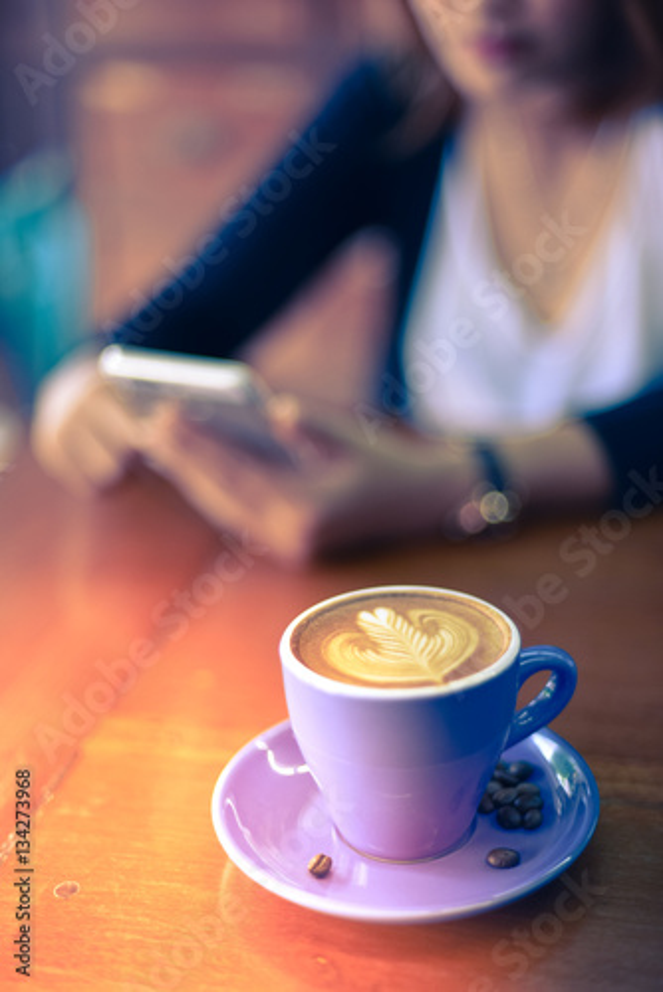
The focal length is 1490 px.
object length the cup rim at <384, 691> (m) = 0.086
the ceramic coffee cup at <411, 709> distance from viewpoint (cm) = 51.5
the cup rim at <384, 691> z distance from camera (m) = 0.518
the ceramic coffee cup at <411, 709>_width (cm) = 8.7
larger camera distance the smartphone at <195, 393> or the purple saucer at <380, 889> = smartphone
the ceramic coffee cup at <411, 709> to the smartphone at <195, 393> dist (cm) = 36.3
